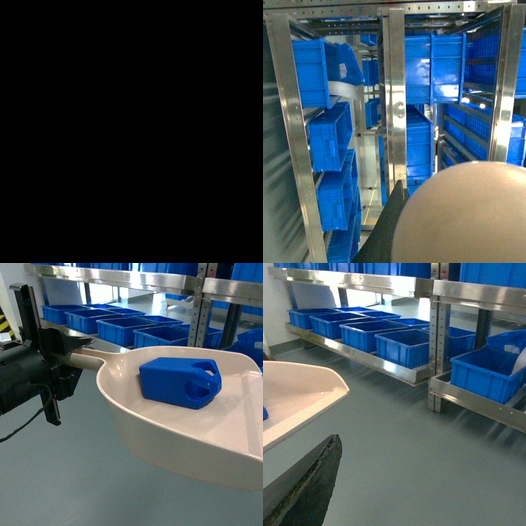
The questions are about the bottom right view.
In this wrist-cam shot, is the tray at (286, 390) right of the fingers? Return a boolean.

False

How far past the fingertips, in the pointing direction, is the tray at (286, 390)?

Close to 18.8 centimeters.

